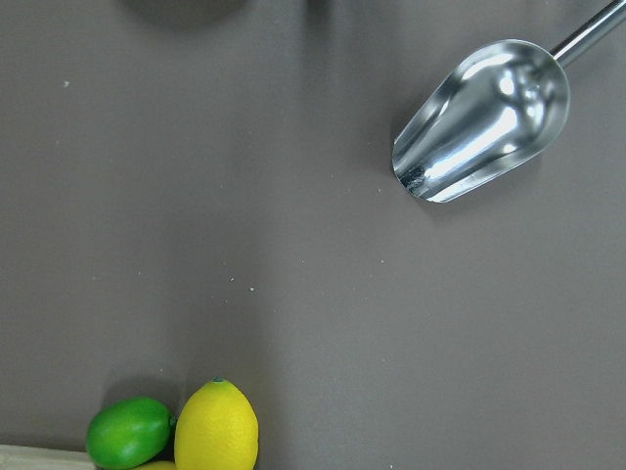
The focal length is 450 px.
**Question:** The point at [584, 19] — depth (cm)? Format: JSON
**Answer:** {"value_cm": 40.6}

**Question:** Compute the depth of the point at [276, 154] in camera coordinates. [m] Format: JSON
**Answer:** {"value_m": 0.403}

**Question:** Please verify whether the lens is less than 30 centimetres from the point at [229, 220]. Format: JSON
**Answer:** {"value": false}

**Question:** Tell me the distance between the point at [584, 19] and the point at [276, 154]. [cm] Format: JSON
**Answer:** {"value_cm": 30.3}

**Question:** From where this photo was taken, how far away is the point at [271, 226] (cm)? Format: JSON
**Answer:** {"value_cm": 40.2}

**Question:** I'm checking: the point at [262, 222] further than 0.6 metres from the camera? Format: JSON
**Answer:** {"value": false}

